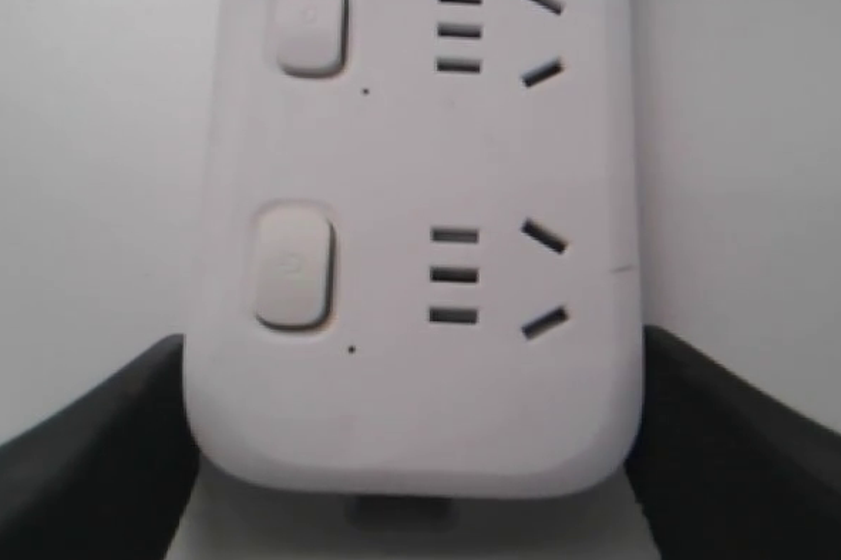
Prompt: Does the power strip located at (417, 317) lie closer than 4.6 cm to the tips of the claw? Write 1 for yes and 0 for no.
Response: 1

